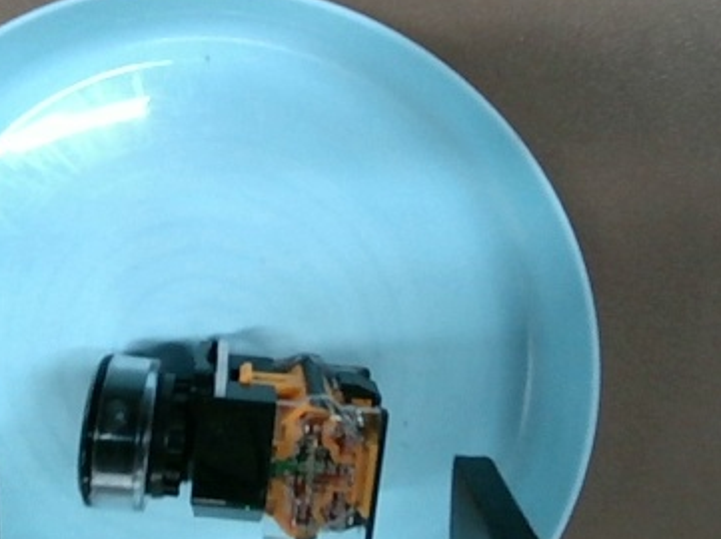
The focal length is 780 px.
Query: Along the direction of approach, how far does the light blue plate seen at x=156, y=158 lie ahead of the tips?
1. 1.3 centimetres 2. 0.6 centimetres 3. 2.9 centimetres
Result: 3
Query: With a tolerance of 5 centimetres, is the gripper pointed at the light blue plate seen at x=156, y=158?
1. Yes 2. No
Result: 2
